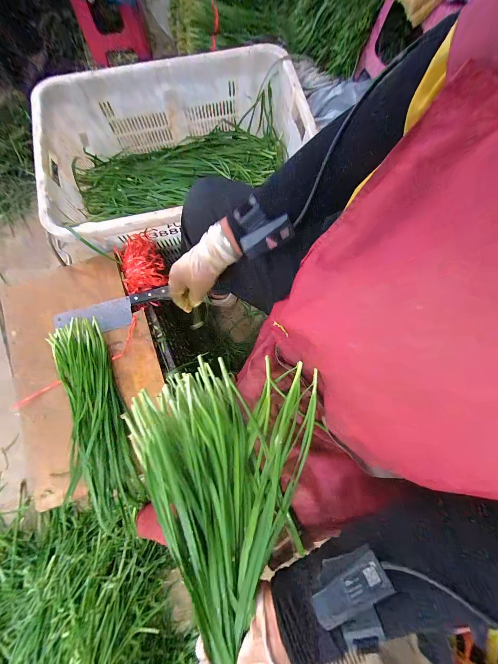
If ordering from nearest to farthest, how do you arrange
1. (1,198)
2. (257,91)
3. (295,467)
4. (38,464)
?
(295,467) → (38,464) → (257,91) → (1,198)

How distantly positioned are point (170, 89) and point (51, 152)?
40.2cm

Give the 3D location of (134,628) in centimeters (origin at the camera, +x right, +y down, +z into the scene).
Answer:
(-26.5, 68.7, 54.5)

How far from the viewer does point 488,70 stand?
137 millimetres

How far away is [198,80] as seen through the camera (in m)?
0.673

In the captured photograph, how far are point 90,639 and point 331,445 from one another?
697mm

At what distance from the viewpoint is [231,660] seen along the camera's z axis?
23.2 centimetres

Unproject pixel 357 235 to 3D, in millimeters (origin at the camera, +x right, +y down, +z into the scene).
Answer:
(95, -84, 205)

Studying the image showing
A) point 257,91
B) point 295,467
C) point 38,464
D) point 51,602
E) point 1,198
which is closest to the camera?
point 295,467

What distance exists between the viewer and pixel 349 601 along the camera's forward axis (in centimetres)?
20.0

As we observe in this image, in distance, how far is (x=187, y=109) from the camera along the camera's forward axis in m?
0.754

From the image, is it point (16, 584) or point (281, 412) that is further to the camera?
point (16, 584)

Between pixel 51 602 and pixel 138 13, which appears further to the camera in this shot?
pixel 138 13

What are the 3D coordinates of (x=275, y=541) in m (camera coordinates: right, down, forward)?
(0.031, 0.248, 0.278)

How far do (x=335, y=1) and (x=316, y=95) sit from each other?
377mm

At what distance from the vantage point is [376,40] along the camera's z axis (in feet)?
3.000

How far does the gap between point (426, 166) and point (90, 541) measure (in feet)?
3.241

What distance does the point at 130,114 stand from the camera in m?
0.729

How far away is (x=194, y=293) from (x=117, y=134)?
0.760 m

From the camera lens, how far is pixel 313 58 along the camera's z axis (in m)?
1.102

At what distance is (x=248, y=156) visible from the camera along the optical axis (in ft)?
2.543

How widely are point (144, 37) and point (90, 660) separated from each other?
2226 mm
